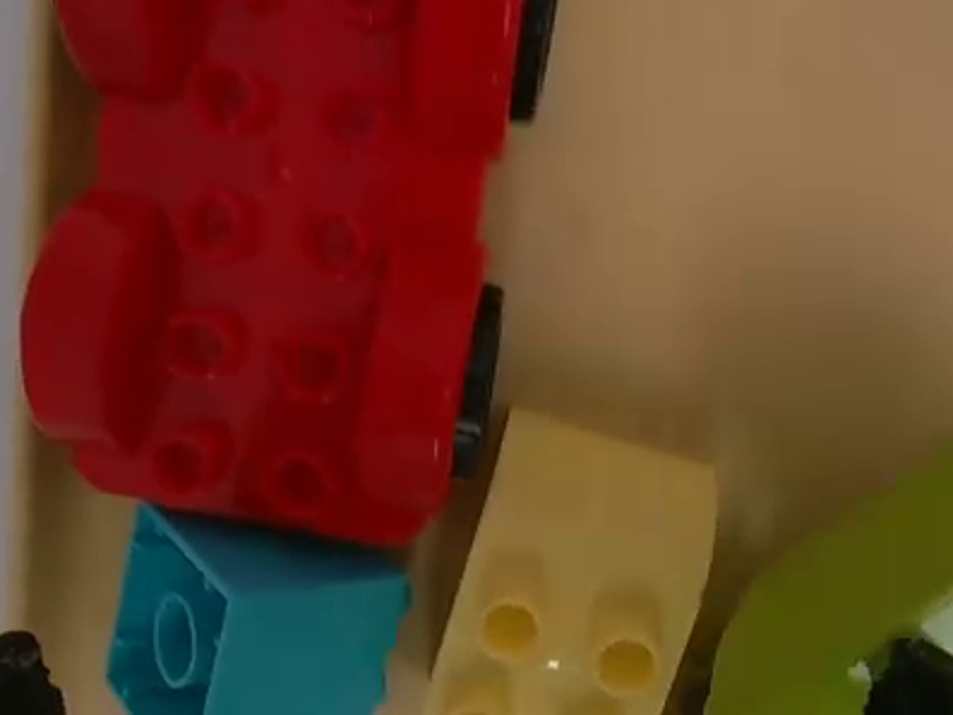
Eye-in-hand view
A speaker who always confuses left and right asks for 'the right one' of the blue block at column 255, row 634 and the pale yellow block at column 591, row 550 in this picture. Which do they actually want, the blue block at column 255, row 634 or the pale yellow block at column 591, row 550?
the blue block
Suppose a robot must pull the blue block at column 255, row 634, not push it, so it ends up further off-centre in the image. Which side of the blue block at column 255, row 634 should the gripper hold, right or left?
left
